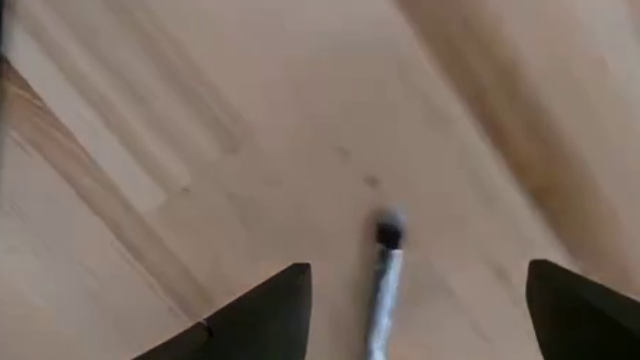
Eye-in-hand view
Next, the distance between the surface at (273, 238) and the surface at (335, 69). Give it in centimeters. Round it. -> It's about 5 cm.
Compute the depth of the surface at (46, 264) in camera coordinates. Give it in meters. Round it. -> Roughly 0.14 m.
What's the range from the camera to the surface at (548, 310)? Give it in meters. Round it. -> Somewhere near 0.09 m.
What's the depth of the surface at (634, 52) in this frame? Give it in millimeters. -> It's roughly 103 mm from the lens.
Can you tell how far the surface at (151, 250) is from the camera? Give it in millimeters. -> It's 133 mm away.
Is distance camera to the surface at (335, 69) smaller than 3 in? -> no
